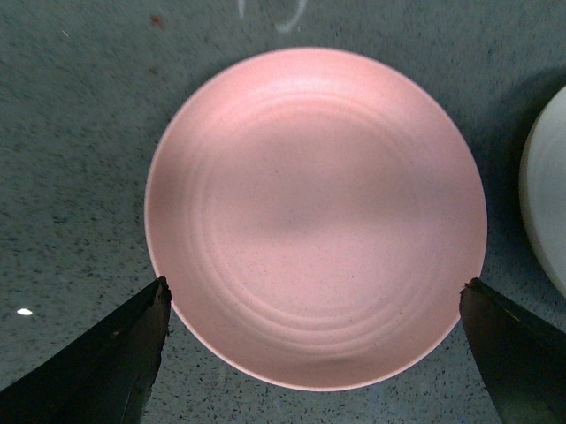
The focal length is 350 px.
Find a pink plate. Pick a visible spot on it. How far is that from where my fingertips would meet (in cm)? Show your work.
Where the fingertips would meet: at (313, 291), depth ≈ 10.2 cm
Pink plate: at (317, 227), depth ≈ 24.0 cm
Ahead = object depth − fingertip depth = 24.0 − 10.2 = 13.8 cm
Right of the fingertips ≈ 1.4 cm
Down from the fingertips ≈ -1.4 cm
Total distance = √(ahead² + right² + down²) = √(13.8² + 1.4² + (-1.4)²) = 13.9 cm
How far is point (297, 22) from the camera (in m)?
0.276
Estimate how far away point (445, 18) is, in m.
0.294
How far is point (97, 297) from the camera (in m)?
0.219
